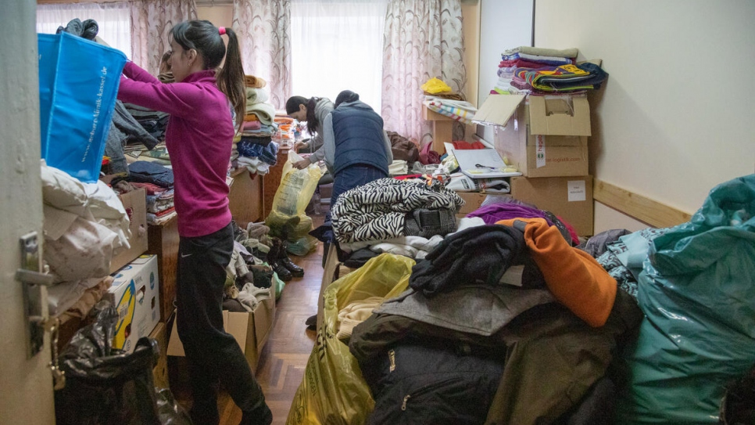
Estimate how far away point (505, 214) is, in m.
2.209
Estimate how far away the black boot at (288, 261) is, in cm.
363.7
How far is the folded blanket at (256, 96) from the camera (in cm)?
340.6
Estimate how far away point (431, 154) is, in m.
4.613
